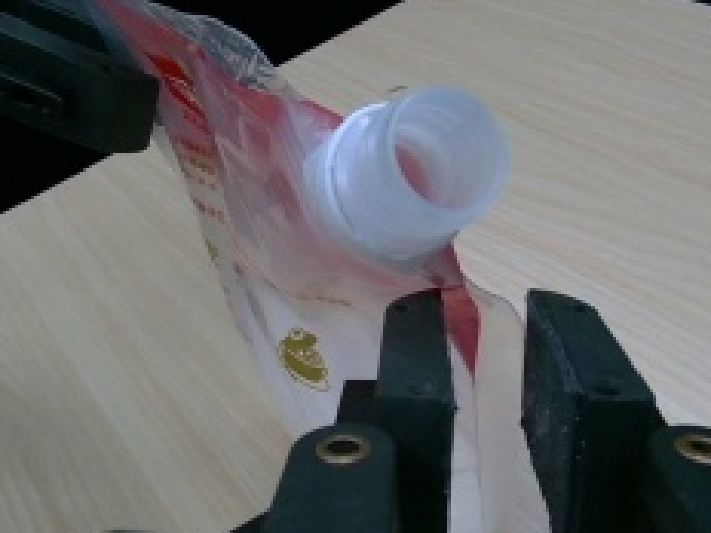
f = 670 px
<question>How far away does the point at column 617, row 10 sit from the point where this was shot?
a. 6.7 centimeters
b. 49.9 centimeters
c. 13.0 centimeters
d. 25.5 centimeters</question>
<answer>b. 49.9 centimeters</answer>
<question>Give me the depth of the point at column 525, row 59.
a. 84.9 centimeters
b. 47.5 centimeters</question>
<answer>b. 47.5 centimeters</answer>
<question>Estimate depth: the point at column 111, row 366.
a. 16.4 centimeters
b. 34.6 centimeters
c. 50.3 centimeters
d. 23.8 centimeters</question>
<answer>b. 34.6 centimeters</answer>
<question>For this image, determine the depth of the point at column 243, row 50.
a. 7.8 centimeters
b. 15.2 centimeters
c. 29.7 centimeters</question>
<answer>b. 15.2 centimeters</answer>
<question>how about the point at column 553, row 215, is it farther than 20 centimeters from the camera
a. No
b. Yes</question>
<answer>b. Yes</answer>
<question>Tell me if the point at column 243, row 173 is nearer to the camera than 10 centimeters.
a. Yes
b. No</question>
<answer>b. No</answer>
